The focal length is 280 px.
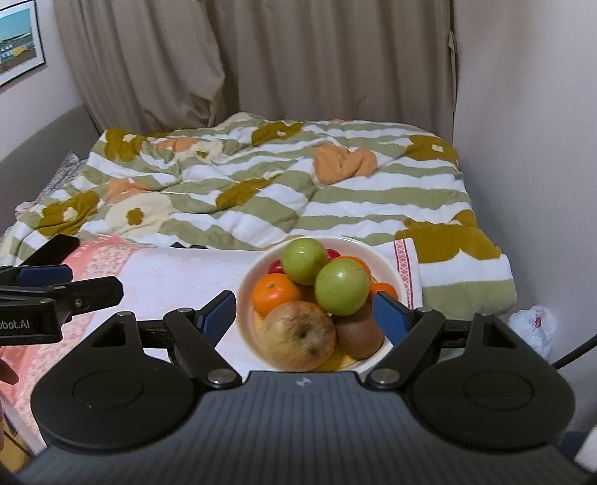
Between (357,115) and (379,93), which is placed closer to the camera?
(379,93)

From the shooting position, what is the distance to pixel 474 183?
3.140ft

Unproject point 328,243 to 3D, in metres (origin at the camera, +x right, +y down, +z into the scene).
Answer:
(0.036, 0.015, 0.374)

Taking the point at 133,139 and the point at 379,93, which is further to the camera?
the point at 379,93

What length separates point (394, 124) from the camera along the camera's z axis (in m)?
1.185

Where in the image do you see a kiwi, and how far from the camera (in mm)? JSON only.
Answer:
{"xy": [360, 334], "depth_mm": 261}

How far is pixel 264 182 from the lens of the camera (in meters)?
0.866

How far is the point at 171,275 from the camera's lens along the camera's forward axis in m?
0.399

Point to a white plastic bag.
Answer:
(534,328)

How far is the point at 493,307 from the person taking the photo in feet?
1.356

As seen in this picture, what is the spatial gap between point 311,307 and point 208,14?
4.503ft

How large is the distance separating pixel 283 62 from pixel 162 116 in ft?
2.355

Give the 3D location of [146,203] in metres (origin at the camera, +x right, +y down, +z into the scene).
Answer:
(-0.525, -0.096, 0.838)

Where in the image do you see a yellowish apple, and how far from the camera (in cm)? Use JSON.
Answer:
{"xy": [299, 336], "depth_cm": 23.9}

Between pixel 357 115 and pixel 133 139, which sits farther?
pixel 357 115

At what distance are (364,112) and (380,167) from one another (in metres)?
0.585

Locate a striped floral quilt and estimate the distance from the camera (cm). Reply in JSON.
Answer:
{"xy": [284, 187], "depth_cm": 78.9}

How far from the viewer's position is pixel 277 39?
1096 millimetres

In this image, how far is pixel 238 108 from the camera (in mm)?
1365

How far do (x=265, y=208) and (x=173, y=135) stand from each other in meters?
0.901

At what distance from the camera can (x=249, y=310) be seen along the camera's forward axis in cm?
32.3

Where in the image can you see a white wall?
(530,112)
